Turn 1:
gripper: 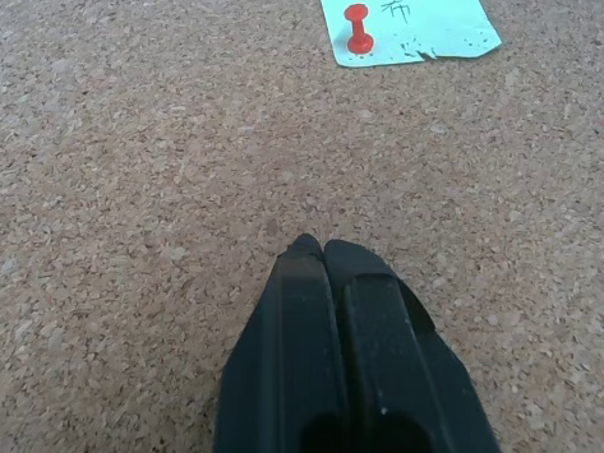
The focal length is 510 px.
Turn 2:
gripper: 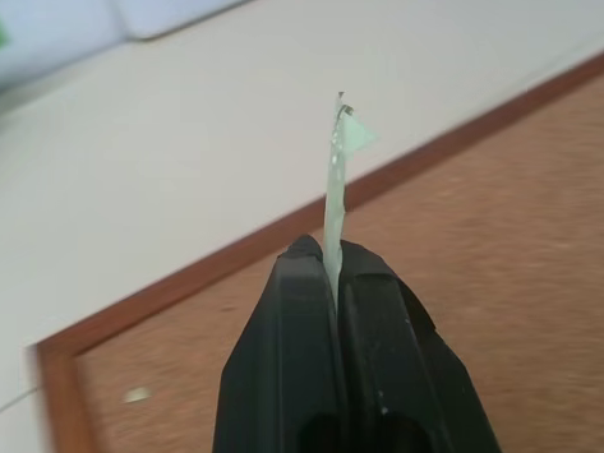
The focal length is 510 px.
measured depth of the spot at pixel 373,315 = 7 centimeters
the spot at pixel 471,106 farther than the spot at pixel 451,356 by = 27 centimeters
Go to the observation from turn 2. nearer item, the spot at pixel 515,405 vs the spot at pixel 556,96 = the spot at pixel 515,405
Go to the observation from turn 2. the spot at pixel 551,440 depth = 16 centimeters
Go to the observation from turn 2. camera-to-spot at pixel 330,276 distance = 8 centimeters
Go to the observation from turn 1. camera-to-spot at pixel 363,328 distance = 7 centimeters
